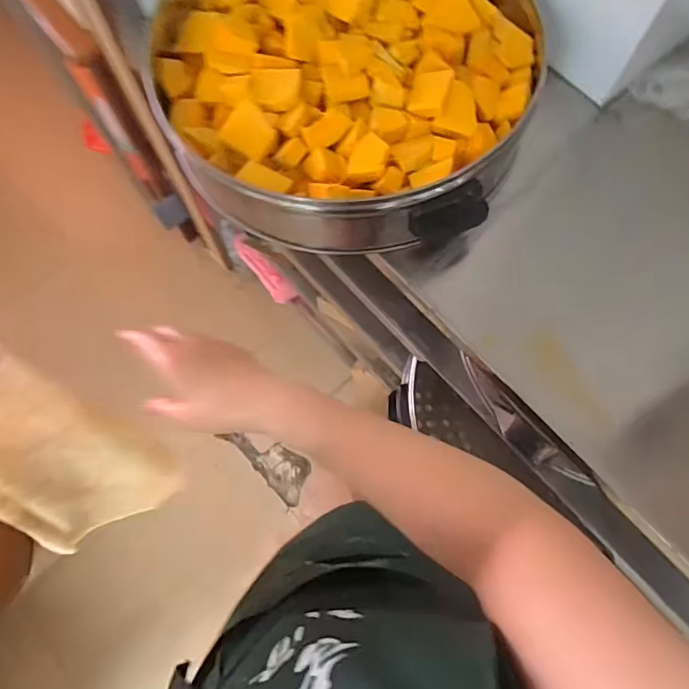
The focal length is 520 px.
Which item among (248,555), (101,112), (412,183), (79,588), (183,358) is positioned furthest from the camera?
(248,555)

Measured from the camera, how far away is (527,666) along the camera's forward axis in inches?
9.98

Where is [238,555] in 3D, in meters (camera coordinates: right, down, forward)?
(-0.277, 0.557, 1.403)

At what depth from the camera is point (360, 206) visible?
2.081 ft

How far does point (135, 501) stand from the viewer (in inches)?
27.14

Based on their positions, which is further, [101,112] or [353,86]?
[101,112]

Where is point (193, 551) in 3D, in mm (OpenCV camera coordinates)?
(-387, 532, 1372)

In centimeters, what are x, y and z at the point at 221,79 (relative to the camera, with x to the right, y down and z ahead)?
(-15.6, -34.1, 66.0)

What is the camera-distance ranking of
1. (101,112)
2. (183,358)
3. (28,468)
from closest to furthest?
1. (183,358)
2. (28,468)
3. (101,112)

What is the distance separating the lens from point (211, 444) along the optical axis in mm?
1395

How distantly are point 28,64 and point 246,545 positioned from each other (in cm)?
167.5

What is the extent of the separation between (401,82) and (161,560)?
123.5cm

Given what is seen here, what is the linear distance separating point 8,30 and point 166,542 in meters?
1.709

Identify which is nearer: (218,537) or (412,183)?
(412,183)

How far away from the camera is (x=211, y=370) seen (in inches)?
16.45

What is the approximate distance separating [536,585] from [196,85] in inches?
26.53

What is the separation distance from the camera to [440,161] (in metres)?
0.609

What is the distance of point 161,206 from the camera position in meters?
1.351

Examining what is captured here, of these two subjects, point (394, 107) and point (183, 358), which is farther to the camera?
point (394, 107)

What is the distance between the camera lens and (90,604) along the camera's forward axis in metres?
1.277

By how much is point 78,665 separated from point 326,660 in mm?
1277

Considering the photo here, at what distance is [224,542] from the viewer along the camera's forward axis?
1400 millimetres

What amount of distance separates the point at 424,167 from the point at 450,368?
1.080 feet
